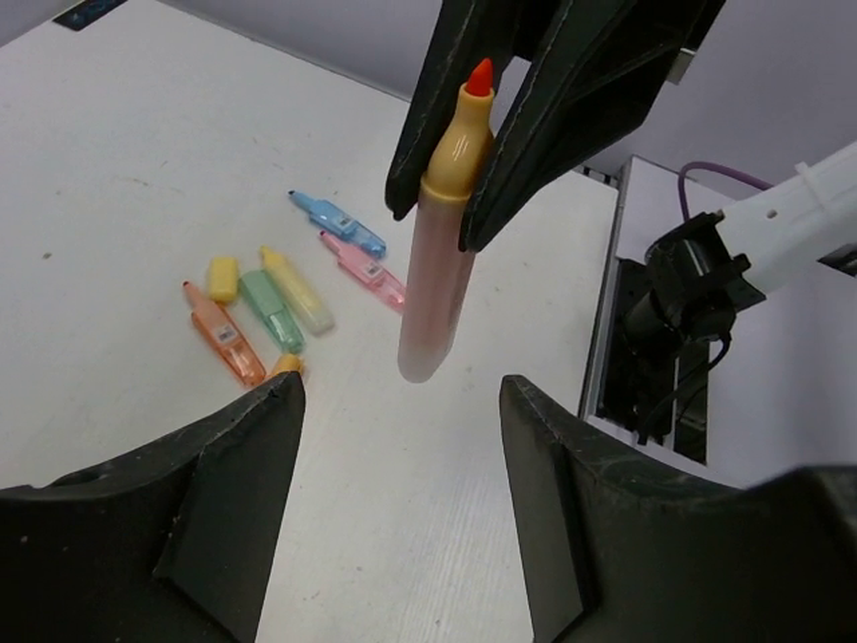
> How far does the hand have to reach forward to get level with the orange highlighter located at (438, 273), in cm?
The approach-axis offset between the TCP and the orange highlighter located at (438, 273) is 1.7 cm.
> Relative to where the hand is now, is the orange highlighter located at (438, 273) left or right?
To line up with the orange highlighter located at (438, 273), the gripper must shift right.
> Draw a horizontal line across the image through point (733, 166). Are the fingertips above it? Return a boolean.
False.
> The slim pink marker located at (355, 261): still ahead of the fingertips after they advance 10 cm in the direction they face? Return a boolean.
true
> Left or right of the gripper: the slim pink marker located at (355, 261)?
With the gripper as reference, the slim pink marker located at (355, 261) sits to the left.
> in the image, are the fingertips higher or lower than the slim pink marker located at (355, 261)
In the image, the fingertips appear lower than the slim pink marker located at (355, 261).
